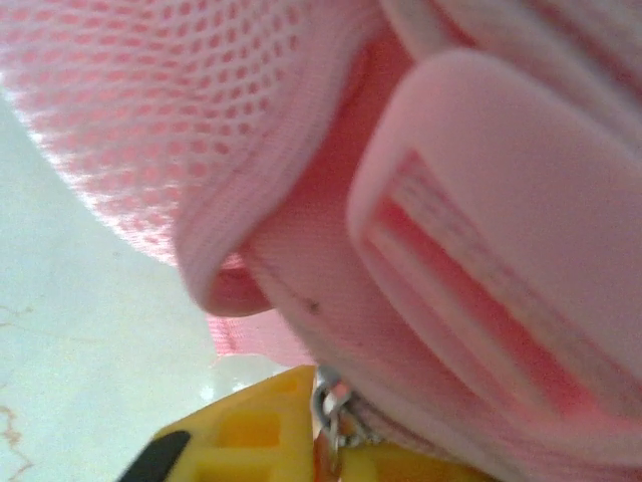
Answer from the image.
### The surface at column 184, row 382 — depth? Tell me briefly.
It's about 17.7 cm away.

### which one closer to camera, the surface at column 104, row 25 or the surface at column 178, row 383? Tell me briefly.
The surface at column 104, row 25 is closer.

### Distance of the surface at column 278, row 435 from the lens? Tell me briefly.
Roughly 6.3 cm from the viewpoint.

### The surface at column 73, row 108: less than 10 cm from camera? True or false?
true

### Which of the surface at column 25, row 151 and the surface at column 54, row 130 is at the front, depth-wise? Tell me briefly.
The surface at column 54, row 130 is closer to the camera.

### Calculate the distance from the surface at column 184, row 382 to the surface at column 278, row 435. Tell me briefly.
Approximately 13.0 cm.

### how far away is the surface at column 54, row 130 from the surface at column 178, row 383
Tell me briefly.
roughly 13.1 cm

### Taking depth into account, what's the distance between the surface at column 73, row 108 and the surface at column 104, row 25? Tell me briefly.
Roughly 1.7 cm in a straight line.

